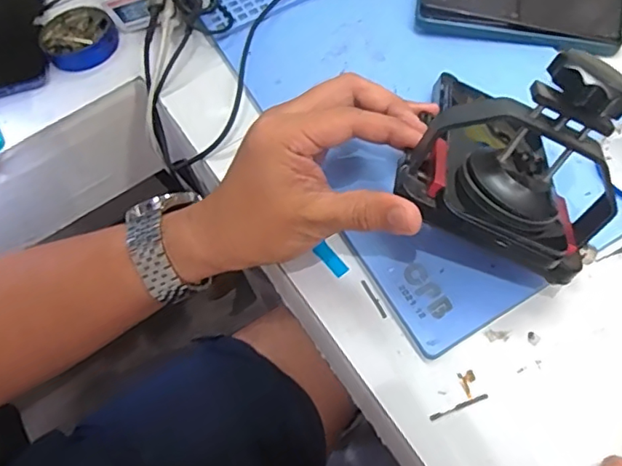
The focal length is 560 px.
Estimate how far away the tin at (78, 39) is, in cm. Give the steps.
Edges: (39, 39), (119, 39)
Real size ≈ 7.0 cm
Size in the image = 119 - 39 = 80 px
Distance = focal length · real size / size in the image = 560 · 7.0 / 80 = 49.0 cm
